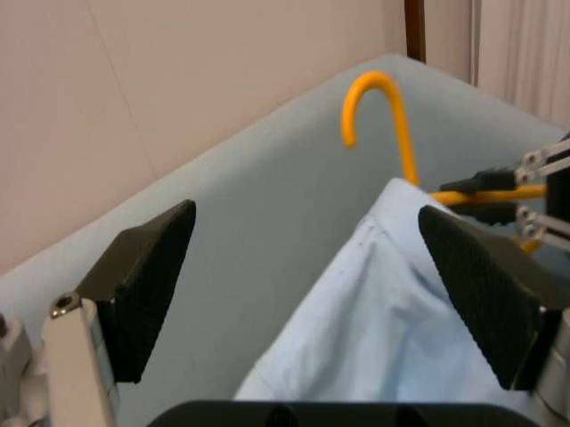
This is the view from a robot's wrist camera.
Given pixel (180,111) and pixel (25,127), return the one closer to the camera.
pixel (25,127)
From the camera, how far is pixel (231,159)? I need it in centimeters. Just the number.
53.9
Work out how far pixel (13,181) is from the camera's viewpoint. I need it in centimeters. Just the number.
45.3
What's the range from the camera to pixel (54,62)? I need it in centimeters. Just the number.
45.1
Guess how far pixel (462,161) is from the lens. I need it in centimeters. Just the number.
64.6
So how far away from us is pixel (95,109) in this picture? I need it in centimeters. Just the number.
49.2
